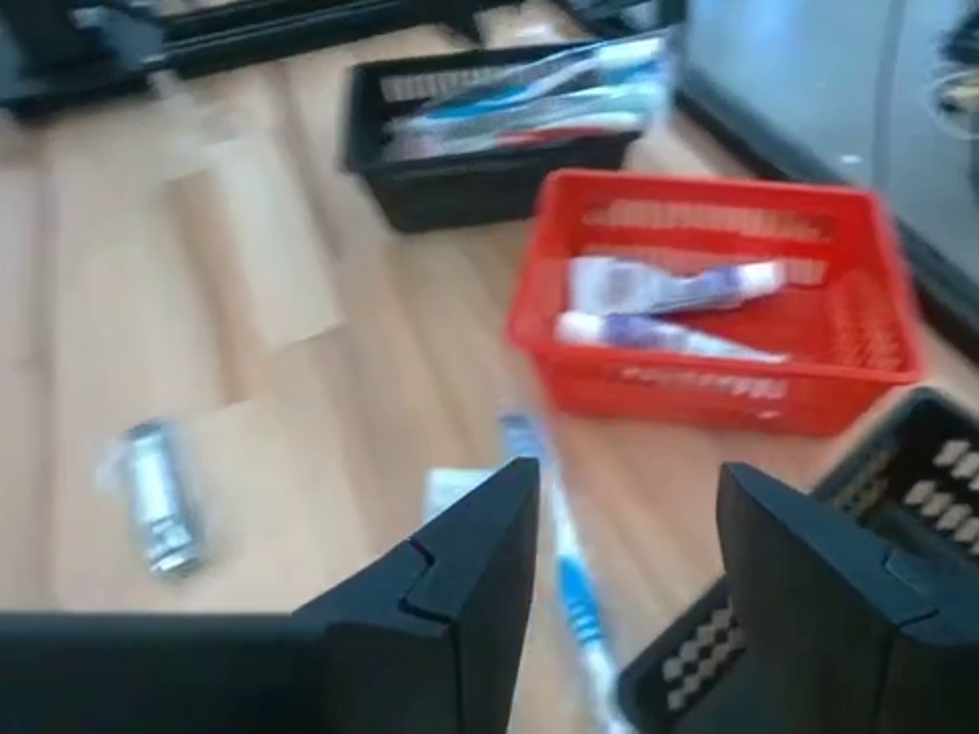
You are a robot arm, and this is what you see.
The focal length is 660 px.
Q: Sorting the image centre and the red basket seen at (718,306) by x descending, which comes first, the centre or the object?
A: the object
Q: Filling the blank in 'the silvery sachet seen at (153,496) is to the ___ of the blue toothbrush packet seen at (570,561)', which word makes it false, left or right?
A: right
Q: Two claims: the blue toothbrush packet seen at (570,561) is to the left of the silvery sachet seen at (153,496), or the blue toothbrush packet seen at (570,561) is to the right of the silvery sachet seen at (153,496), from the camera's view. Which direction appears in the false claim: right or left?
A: left
